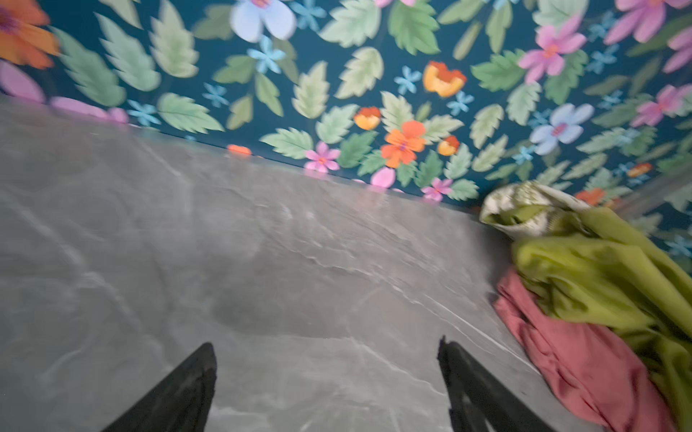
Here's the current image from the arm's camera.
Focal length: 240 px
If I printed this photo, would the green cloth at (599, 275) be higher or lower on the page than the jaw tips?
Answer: higher
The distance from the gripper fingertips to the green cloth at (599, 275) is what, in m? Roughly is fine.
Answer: 0.44
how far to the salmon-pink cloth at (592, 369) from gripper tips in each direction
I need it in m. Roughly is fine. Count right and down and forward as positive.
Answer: [+0.33, +0.20, +0.13]
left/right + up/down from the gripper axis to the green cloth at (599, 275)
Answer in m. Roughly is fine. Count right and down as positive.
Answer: [+0.37, +0.13]
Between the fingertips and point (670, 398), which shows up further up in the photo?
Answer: the fingertips
